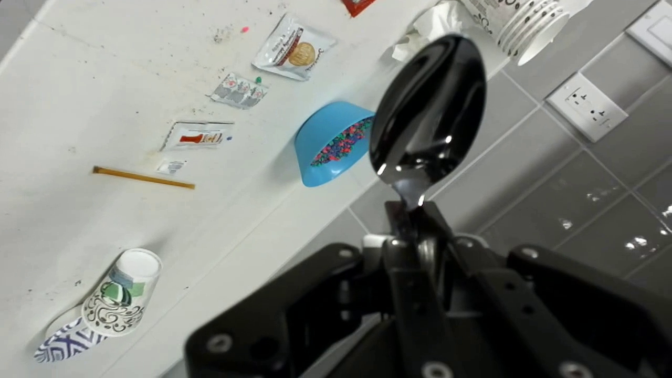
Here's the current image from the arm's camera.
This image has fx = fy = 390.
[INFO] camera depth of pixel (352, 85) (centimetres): 62.0
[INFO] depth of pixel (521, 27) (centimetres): 51.7
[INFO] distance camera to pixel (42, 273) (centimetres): 47.6
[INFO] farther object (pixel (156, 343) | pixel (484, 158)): pixel (156, 343)
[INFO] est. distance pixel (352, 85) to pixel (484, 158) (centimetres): 30.1
